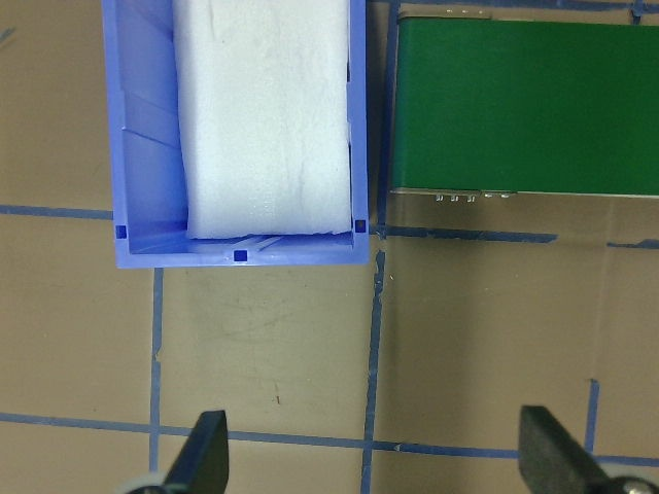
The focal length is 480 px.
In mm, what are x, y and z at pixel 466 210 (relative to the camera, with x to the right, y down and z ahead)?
(142, -41, 505)

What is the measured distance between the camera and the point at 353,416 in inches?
20.81

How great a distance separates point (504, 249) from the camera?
0.507m

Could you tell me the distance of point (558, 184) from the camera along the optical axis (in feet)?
1.396

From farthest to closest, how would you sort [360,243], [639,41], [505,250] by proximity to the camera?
[505,250], [639,41], [360,243]

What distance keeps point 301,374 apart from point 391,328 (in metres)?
0.112

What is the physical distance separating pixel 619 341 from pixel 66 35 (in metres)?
0.675

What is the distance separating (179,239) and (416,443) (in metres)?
0.336

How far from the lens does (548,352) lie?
514mm

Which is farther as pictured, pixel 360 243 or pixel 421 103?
pixel 421 103

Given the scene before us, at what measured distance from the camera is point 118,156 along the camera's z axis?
0.375 metres

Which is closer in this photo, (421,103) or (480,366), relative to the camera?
(421,103)

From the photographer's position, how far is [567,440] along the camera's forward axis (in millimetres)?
121

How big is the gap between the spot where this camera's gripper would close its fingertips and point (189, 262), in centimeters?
25.4

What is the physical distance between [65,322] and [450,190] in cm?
43.9

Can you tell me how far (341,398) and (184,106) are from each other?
0.349 m

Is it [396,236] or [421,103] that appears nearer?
[421,103]

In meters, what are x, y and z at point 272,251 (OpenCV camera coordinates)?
(-0.047, 0.002, 0.376)

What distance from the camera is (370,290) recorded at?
51.6cm

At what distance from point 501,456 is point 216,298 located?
359 millimetres

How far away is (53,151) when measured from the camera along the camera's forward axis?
0.517m

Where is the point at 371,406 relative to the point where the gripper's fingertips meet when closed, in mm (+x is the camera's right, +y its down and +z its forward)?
(30, 116, 367)

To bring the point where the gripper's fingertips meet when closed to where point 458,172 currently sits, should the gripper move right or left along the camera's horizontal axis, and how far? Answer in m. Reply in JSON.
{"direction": "right", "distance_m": 0.101}

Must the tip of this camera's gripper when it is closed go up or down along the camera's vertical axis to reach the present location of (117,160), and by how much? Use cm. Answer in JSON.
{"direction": "up", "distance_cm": 12.7}

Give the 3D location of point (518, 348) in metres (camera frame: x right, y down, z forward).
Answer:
(0.201, 0.107, 0.515)

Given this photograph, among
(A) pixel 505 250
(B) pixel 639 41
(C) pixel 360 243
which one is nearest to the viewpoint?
(C) pixel 360 243

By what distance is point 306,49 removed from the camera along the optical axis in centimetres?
46.5
